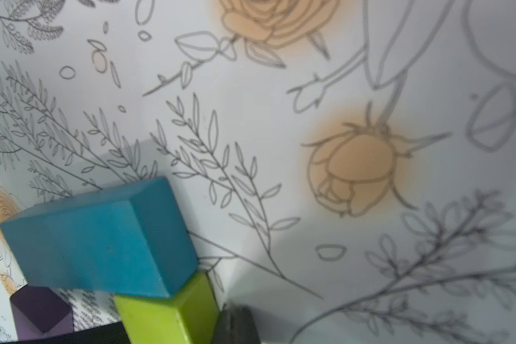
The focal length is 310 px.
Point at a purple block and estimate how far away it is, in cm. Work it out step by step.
Location: (41, 313)
Edge pixels: (13, 316), (68, 305)
Apparent size = sqrt((68 - 13)^2 + (316 - 305)^2) = 56 px
True size ≈ 2.7 cm
Distance = focal length * true size / apparent size = 310 * 2.7 / 56 = 14.9 cm
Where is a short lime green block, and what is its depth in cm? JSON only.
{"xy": [171, 325], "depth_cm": 9.0}
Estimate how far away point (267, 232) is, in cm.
8.1
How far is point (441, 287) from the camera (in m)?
0.063
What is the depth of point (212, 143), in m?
0.080
